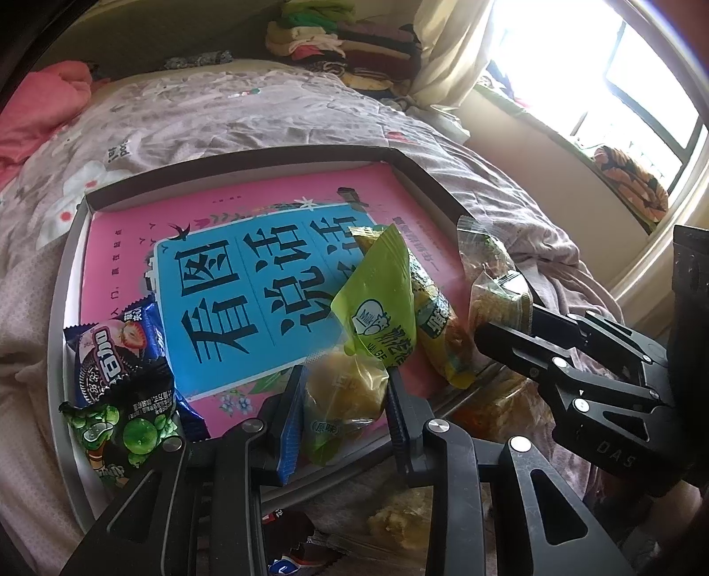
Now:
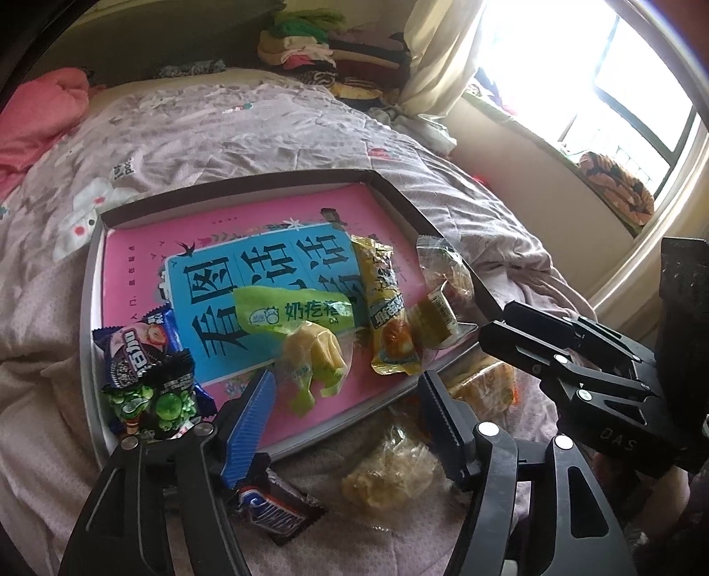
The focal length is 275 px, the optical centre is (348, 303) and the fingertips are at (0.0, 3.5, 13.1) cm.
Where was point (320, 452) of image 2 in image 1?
[346, 487]
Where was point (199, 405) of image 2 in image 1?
[184, 428]
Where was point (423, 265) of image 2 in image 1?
[463, 251]
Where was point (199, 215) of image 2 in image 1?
[196, 194]
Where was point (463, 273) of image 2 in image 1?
[508, 263]
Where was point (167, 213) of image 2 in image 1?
[159, 192]
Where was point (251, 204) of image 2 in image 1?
[256, 183]
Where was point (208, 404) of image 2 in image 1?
[197, 425]
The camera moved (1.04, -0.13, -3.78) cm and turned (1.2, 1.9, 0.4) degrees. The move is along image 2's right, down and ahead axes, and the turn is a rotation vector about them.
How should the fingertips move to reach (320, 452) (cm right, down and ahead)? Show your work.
Same point in image 1: (346, 487)
Lens distortion: too large to triangulate
Estimated depth ~ 13.9 cm
Right of the camera ~ -1.6 cm
Down from the camera ~ 8.4 cm
Offset = (right, down, depth) - fingertips = (-1.6, 8.4, 13.9) - (0.0, 3.5, 13.1) = (-1.6, 4.9, 0.8) cm
Would closing now pinch that exact spot? no
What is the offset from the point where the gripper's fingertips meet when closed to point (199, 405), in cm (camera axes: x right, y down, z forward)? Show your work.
Same point in image 1: (184, 428)
Lens distortion: too large to triangulate
Estimated depth ~ 12.2 cm
Right of the camera ~ -7.9 cm
Down from the camera ~ 5.4 cm
Offset = (right, down, depth) - fingertips = (-7.9, 5.4, 12.2) - (0.0, 3.5, 13.1) = (-7.9, 1.9, -0.9) cm
Would closing now pinch that exact spot? no
